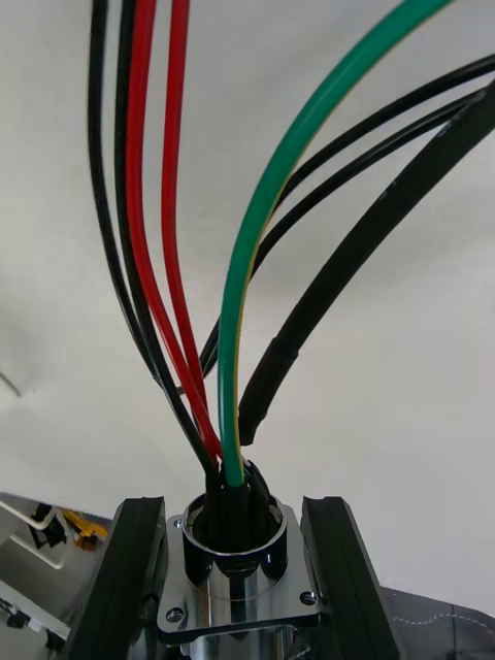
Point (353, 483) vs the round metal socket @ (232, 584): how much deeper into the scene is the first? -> Close to 13.7 cm.
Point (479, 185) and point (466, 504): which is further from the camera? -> Point (466, 504) is the farther one.
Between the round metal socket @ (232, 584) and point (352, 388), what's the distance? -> It's about 11.0 cm.
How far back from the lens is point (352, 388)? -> Maybe 17.9 cm.
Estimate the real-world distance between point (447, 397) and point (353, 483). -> ~8.6 cm
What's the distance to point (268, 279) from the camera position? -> The camera is 16.6 cm from point (268, 279).
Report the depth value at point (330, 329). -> Roughly 16.4 cm from the viewpoint.
